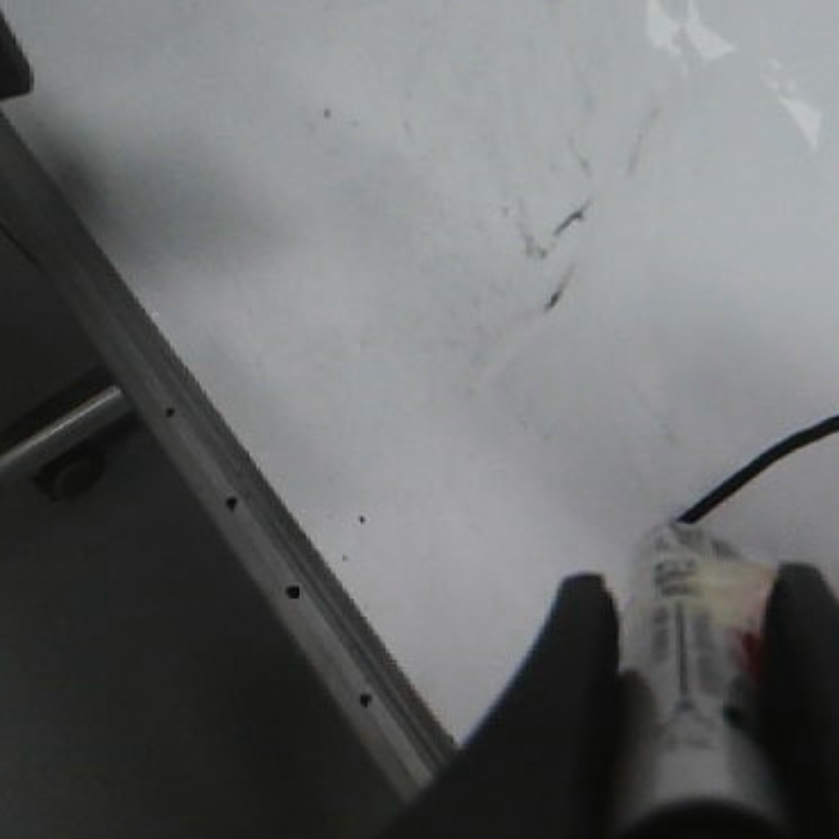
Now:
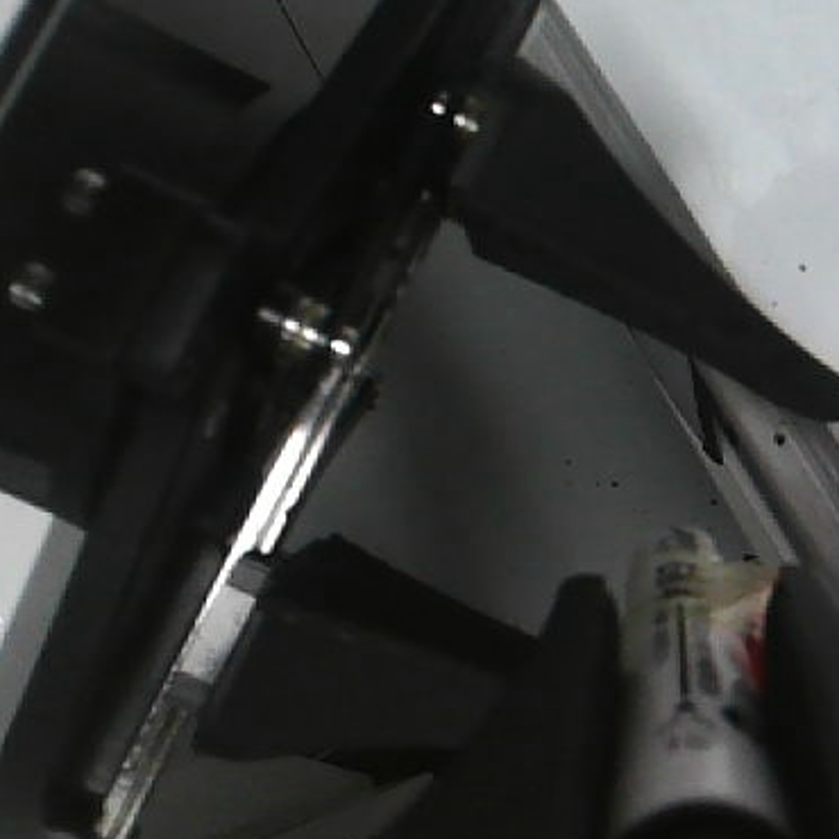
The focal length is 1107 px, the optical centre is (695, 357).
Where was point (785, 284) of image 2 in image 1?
[350, 536]
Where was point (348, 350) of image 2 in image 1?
moved
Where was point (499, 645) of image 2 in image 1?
moved
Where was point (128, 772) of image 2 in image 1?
moved
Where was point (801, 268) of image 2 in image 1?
[361, 520]
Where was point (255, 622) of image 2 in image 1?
out of view
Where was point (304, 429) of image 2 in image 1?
moved
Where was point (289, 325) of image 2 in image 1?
out of view
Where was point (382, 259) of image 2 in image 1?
moved
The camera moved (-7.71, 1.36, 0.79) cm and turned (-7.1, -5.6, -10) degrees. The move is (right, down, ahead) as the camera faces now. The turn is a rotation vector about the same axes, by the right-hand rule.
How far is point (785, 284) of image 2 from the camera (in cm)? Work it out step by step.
Match in image 1: (350, 536)
Lens distortion: small
Corrected for the turn = (350, 536) rotated by (7.1, 5.6, 10) degrees = (455, 344)
Shift in x = 455 - 785 = -330 px
Pixels from centre = 455 - 695 = -240 px
Depth = (focal length · move right - pixels from centre · move ahead) / shift = (1107 · (-7.71) - (-240) · 0.79) / (-330) = (-8534.97 - (-189.6)) / (-330) = -8345.37 / (-330) = 25.3 cm
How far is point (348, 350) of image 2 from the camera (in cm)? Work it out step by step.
Match in image 1: it moved, so can't triangulate
Depth by eye ≈ 16.1 cm
